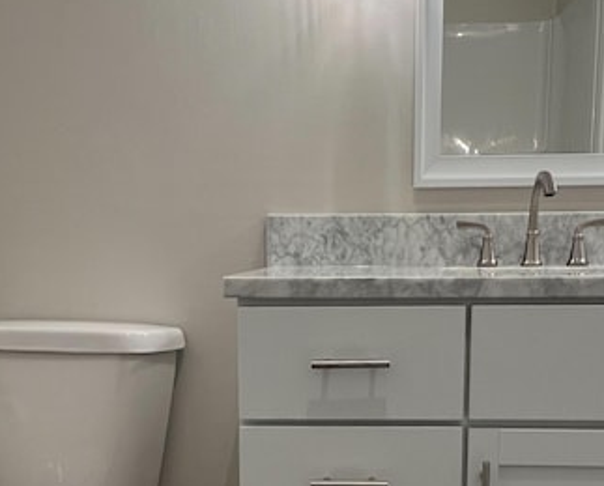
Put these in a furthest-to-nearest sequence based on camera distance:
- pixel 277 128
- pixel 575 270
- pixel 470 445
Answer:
pixel 277 128
pixel 575 270
pixel 470 445

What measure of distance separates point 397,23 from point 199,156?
1.63 ft

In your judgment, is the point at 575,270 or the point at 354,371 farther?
the point at 575,270

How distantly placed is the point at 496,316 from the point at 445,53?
0.68m

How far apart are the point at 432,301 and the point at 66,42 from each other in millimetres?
1008

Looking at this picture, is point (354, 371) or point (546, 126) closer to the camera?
point (354, 371)

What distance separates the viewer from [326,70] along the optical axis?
1.27m

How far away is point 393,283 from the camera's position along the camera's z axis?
2.58 feet

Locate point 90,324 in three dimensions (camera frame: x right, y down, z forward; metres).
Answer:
(-0.42, 0.17, 1.25)

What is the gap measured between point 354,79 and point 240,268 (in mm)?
466

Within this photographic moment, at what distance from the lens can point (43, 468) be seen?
3.80 ft

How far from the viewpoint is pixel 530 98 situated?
1203 millimetres

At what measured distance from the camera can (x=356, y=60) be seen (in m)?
1.26

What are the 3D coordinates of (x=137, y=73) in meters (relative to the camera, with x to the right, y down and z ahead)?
(-0.33, -0.34, 1.35)

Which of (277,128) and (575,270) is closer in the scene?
(575,270)

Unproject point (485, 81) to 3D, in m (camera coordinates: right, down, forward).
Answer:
(0.39, -0.34, 1.23)

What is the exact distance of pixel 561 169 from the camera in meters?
1.19

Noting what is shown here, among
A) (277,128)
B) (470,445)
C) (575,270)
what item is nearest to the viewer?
(470,445)

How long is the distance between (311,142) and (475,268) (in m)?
0.44

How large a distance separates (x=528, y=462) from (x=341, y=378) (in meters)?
0.29

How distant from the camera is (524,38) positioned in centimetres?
121

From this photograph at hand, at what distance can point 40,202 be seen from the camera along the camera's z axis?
1.39m

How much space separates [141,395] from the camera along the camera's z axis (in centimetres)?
119
